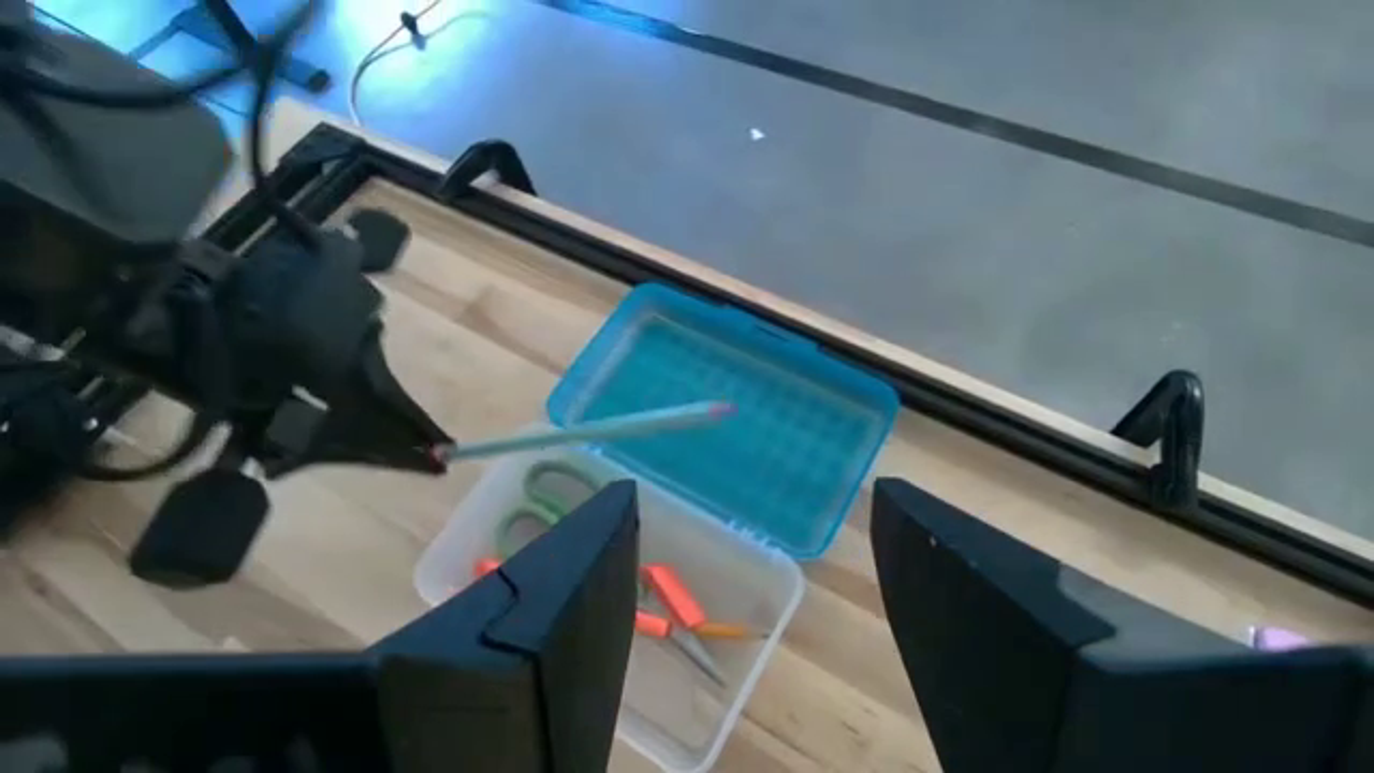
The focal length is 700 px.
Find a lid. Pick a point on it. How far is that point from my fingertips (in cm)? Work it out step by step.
Where the fingertips would meet: at (766, 508), depth: about 10.9 cm
Lid: at (765, 469), depth: about 47.7 cm
Forward = object depth - fingertip depth = 47.7 - 10.9 = 36.8 cm
Right of the fingertips: about 3.5 cm
Down from the fingertips: about 3.6 cm
Total distance = sqrt(forward^2 + right^2 + down^2) = sqrt(36.8^2 + 3.5^2 + 3.6^2) = 37.1 cm
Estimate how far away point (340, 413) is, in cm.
30.3
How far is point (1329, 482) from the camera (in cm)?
130.0
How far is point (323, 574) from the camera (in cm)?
47.6
